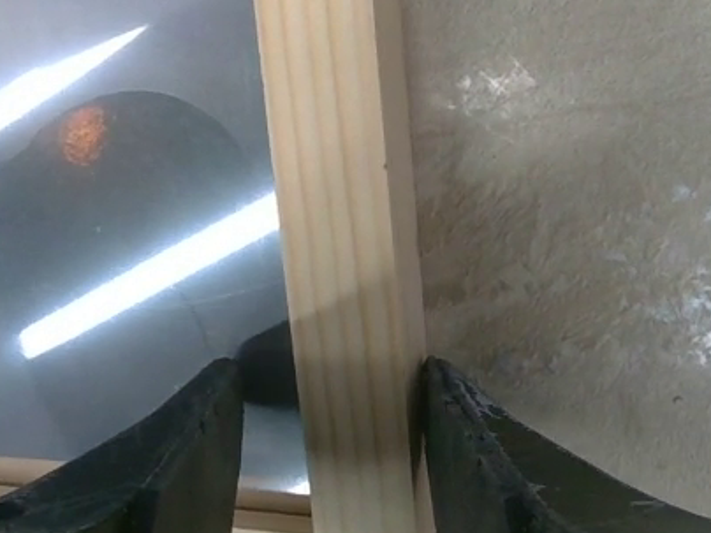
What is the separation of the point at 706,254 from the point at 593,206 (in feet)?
0.07

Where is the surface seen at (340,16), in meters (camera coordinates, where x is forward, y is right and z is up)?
(0.122, -0.002, 0.040)

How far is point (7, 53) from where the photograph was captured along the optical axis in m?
0.15

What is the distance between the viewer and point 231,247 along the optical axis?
0.15 meters

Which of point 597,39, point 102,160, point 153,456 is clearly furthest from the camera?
point 102,160

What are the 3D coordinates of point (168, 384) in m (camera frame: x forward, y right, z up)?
(0.161, -0.039, -0.025)

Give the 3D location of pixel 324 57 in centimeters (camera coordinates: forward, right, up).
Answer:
(12.4, -0.5, 3.4)

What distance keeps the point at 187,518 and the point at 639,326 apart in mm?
90

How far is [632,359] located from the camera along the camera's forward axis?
14.1 cm

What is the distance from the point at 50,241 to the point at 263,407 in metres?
0.06

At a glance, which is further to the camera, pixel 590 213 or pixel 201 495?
pixel 590 213

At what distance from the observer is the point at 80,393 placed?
0.550 feet

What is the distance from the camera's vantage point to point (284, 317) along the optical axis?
0.490 ft

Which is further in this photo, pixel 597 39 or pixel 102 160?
pixel 102 160

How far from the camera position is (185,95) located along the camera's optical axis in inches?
5.67

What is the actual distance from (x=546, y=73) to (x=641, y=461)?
7.5 centimetres

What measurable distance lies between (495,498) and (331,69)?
7.3 centimetres

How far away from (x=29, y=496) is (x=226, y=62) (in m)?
0.09

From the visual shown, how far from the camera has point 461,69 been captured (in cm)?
13.6

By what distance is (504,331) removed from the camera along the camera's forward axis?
0.482 feet

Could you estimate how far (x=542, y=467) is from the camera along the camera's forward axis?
91 mm

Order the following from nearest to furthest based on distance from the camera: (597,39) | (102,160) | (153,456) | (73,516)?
(73,516) → (153,456) → (597,39) → (102,160)
